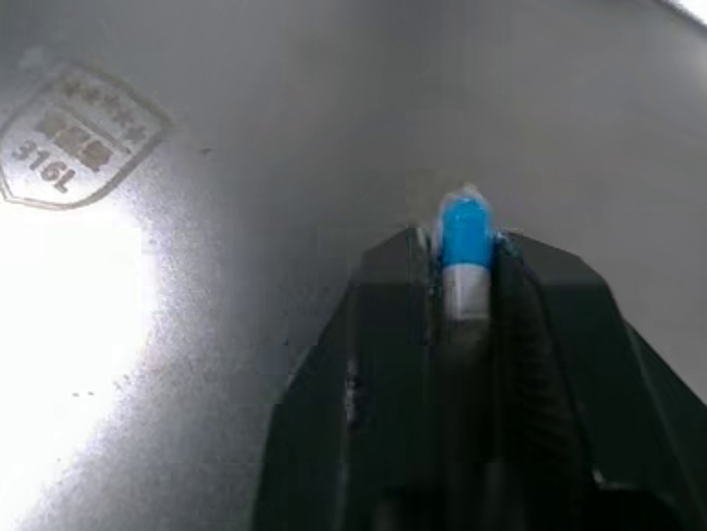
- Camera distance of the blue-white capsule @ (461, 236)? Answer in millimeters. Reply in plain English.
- Measured from the camera, the blue-white capsule @ (461, 236) is 100 millimeters away.
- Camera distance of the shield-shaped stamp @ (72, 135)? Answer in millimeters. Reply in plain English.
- Measured from the camera, the shield-shaped stamp @ (72, 135) is 108 millimeters away.
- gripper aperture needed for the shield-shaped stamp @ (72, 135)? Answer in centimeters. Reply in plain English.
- The shield-shaped stamp @ (72, 135) has a width of 2.4 centimeters.
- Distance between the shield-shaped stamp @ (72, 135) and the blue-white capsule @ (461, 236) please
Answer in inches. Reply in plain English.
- Going straight from the shield-shaped stamp @ (72, 135) to the blue-white capsule @ (461, 236) covers 2.4 inches.
